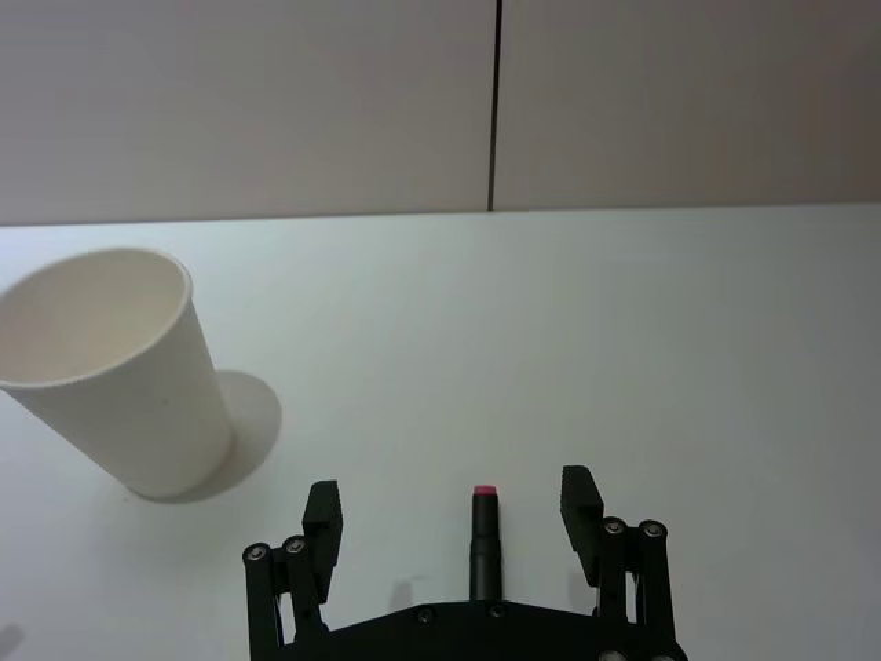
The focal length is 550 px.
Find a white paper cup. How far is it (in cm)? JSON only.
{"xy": [117, 373], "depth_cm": 20.0}
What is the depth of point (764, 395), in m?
0.33
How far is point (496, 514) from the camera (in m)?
0.25
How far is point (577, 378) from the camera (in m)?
0.34
